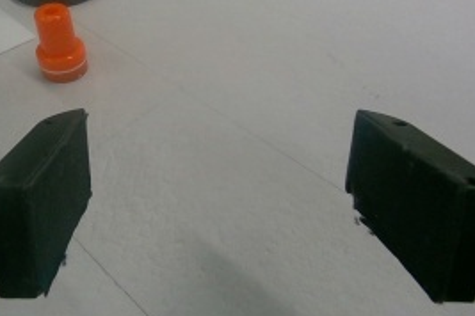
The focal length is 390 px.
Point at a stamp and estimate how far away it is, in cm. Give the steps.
Position in the image: (59, 43)
Opposite edges: (59, 3), (62, 81)
Span in the image = √((62 − 59)² + (81 − 3)²) = 78 px
Real span ≈ 4.1 cm
Depth = focal length × real span ÷ span in the image = 390 × 4.1 ÷ 78 = 20.5 cm
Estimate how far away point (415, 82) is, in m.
0.222
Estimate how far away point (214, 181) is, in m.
0.171
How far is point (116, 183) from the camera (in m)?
0.169
